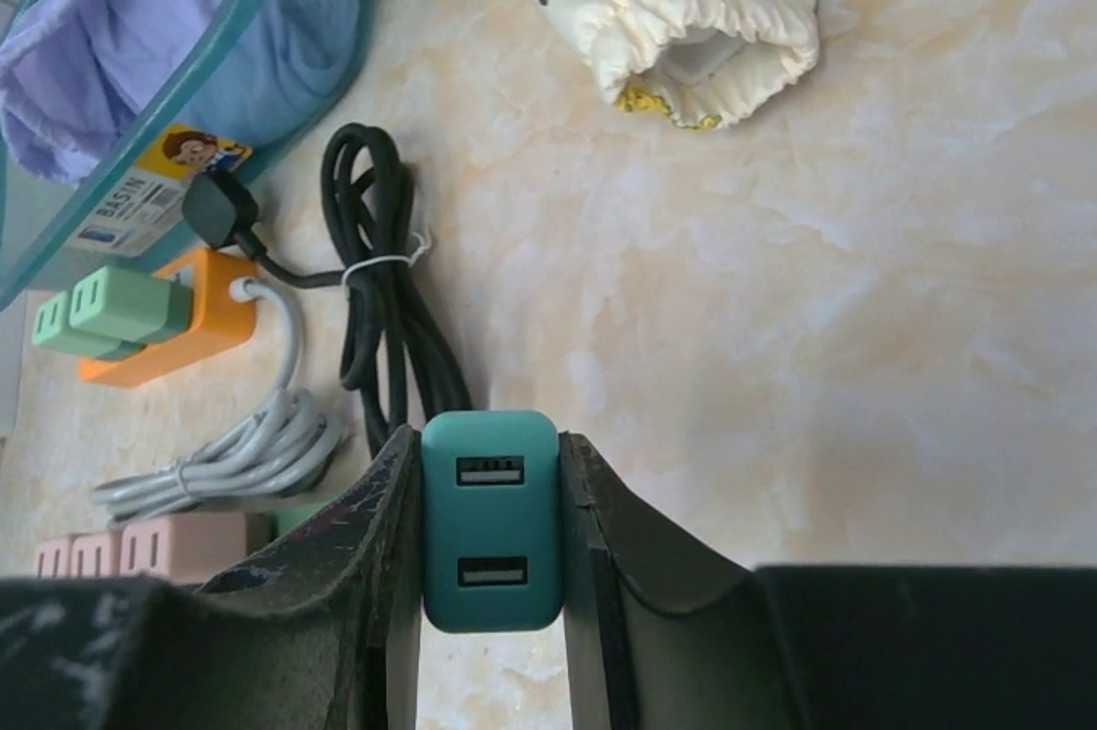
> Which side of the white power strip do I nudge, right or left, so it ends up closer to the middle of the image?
left
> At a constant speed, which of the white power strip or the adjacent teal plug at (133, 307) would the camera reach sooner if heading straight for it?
the adjacent teal plug
